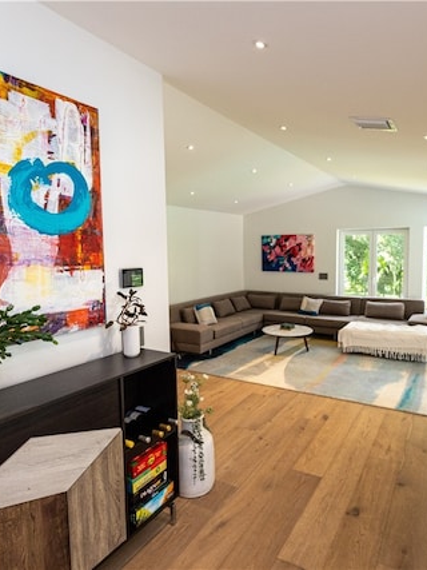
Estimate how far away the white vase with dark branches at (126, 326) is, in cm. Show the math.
Edges: (134, 289), (124, 356)
True size ≈ 39.3 cm
Size in pixels = √((134 − 124)² + (356 − 289)²) = 68 px
Focal length ≈ 380 px
Depth = focal length × true size / size in pixels = 380 × 39.3 / 68 = 219.6 cm
